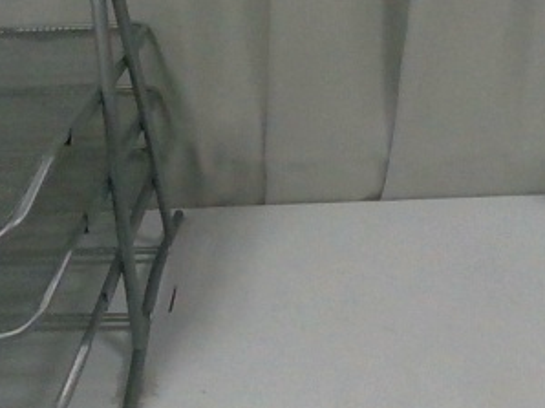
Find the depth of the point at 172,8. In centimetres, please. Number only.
63.9
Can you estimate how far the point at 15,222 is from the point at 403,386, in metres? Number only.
0.283
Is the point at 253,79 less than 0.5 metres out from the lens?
no
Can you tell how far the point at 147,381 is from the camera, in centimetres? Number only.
50.9
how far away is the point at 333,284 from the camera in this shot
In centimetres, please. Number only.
61.5
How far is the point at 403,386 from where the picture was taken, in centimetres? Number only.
49.9
